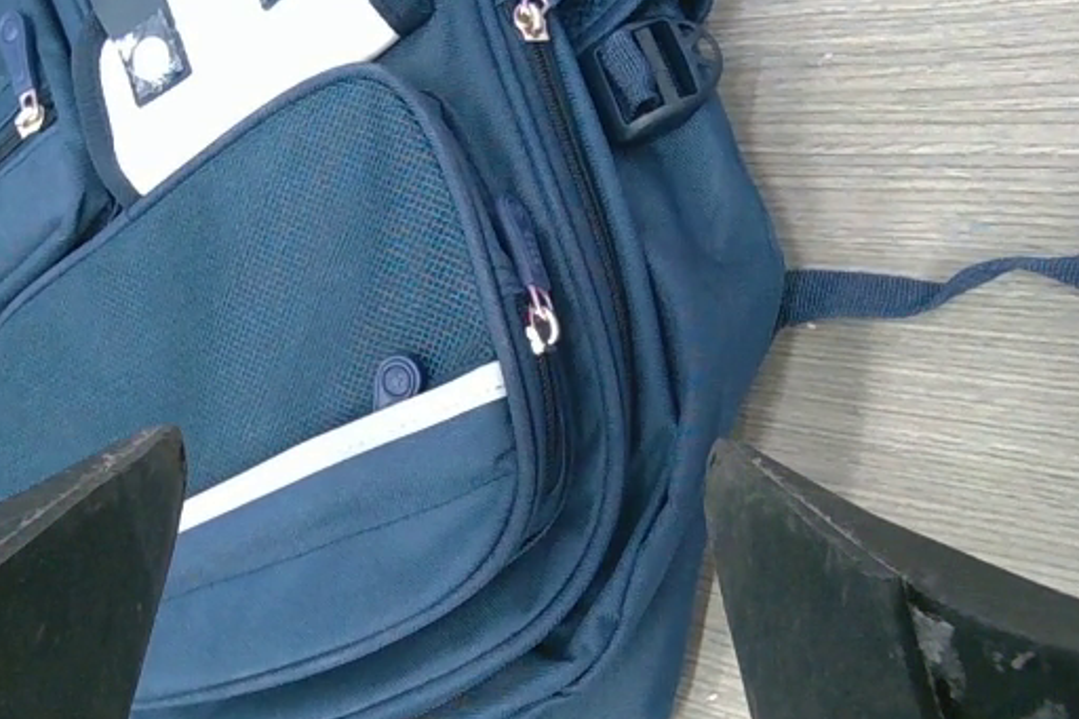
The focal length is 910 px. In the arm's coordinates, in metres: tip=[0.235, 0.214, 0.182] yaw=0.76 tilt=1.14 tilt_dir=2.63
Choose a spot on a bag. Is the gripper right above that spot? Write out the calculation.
Bag: at (310, 201)
Spot straight below the gripper: (654, 482)
Gap right in the image: about -0.090 m
Gap up in the image: about 0.081 m
Image right, in the arm's axes = (cos(yaw), sin(yaw)) = (cos(0.76), sin(0.76)) = (0.725, 0.689)
Image up, in the arm's axes = (-sin(yaw), cos(yaw)) = (-0.689, 0.725)
Move = gap right * image right + gap up * image up = -0.090 * (0.725, 0.689) + 0.081 * (-0.689, 0.725) = (-0.121, -0.003) m
Target = tip + move = (0.235, 0.214) + (-0.121, -0.003) = (0.114, 0.211) m
Distance to move = sqrt((-0.121)^2 + (-0.003)^2) = 0.121 m
Lined up (within 0.02 m)? 0.121 >= 0.02, so no
